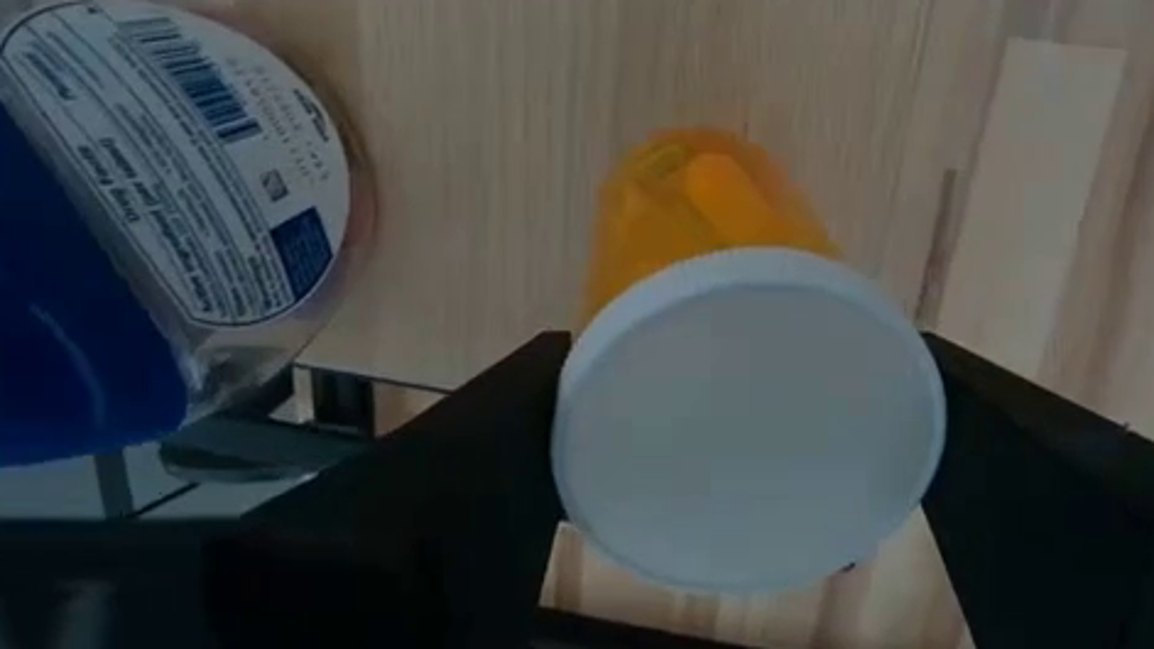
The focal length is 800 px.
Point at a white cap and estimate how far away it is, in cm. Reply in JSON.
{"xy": [750, 424], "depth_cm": 8.9}
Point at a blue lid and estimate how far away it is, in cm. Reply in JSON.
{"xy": [30, 356], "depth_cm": 9.8}
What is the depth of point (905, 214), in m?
0.313
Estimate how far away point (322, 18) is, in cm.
16.7
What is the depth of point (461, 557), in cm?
6.3
